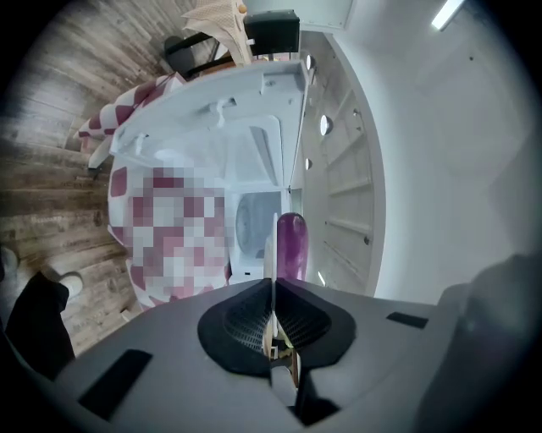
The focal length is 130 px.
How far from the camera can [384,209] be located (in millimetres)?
1188

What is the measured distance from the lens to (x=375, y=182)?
1299 mm

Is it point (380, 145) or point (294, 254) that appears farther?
point (380, 145)

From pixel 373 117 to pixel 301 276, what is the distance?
6.603ft

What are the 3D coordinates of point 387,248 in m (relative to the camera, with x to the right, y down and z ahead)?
(1.392, 0.400, 1.197)

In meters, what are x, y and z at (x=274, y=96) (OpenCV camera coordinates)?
(0.002, -0.092, 0.077)

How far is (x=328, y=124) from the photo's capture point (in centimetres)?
262.3

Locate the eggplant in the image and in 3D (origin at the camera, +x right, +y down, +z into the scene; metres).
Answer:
[291,244], at (0.023, 0.034, 0.144)

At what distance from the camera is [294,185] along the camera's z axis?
238.16 inches

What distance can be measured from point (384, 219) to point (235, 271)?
1645 millimetres

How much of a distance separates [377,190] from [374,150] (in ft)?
1.639

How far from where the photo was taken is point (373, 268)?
1.349 meters

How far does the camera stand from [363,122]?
1.266m

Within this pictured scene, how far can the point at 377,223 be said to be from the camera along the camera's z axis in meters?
1.317

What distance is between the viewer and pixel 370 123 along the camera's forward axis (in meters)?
1.159

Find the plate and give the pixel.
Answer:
(273, 253)

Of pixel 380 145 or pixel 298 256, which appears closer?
pixel 298 256

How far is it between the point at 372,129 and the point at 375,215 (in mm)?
1090
